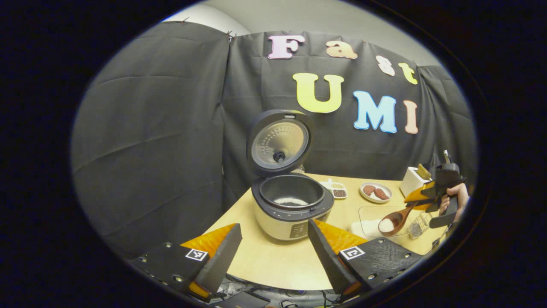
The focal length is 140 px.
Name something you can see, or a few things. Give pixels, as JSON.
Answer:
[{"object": "clear tray", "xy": [369, 216]}, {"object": "wooden spoon", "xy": [395, 220]}, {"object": "open rice cooker", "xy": [292, 205]}]

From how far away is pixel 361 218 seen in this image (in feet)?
1.500

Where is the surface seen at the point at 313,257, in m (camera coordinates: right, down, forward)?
(0.124, 0.360, 0.309)

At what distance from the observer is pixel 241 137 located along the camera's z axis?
3.298ft

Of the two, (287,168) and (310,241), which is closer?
(310,241)

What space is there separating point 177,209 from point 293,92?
1.175 m

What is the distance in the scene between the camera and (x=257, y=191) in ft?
1.468

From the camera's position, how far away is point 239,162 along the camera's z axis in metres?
1.063

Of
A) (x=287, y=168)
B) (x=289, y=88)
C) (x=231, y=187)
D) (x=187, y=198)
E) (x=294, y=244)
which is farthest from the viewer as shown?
(x=231, y=187)

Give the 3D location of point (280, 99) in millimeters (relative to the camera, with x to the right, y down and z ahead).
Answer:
(45, -465, 879)

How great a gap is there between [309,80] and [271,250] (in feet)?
3.502

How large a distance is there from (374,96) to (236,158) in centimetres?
118.9

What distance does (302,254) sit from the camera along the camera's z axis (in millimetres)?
328

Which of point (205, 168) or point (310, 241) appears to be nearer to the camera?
point (310, 241)

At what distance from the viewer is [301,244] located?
37.4 centimetres

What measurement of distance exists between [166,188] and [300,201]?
737 mm

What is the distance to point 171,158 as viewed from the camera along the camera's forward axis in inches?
24.54

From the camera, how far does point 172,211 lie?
24.14 inches
